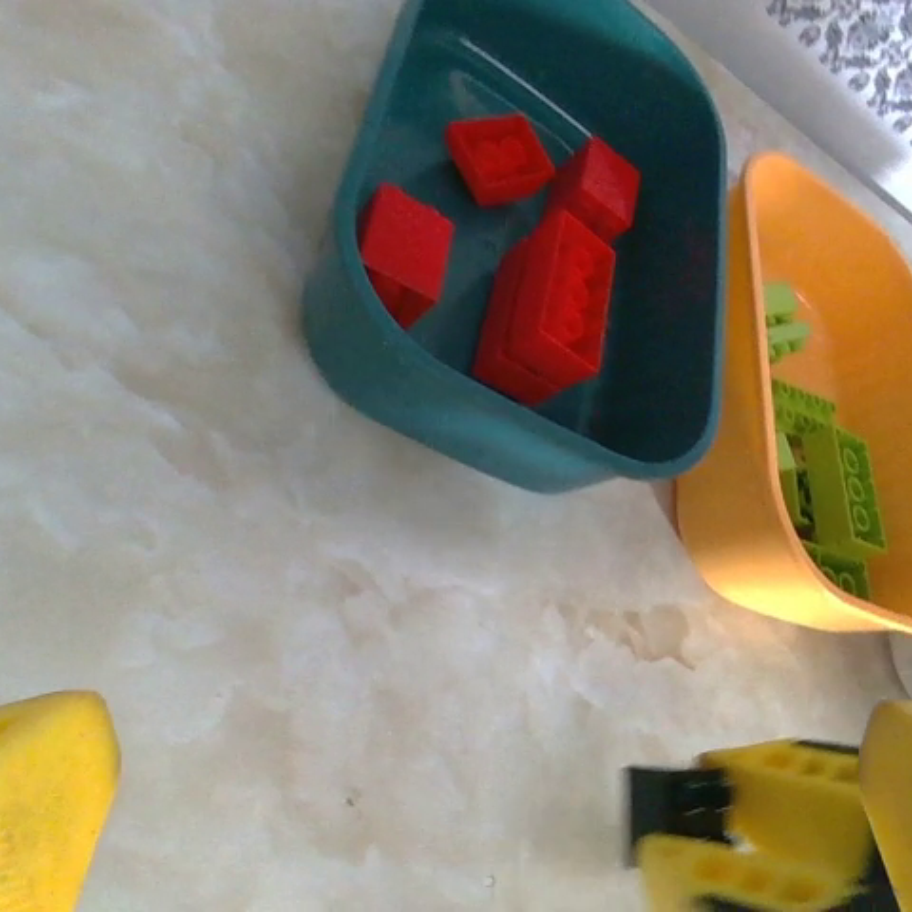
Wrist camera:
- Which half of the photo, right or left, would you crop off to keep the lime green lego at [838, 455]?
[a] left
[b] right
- a
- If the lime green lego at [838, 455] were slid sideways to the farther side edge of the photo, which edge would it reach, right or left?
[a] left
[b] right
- a
